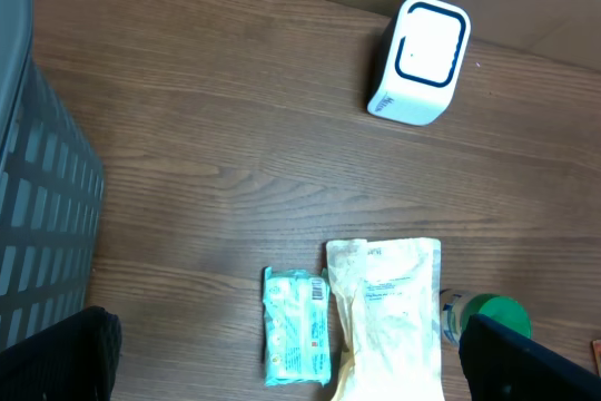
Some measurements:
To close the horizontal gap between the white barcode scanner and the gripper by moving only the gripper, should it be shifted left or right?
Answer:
Right.
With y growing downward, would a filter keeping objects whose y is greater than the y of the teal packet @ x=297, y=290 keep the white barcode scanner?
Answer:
No.
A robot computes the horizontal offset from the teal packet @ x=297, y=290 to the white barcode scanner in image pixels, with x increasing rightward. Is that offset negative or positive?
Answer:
Positive.
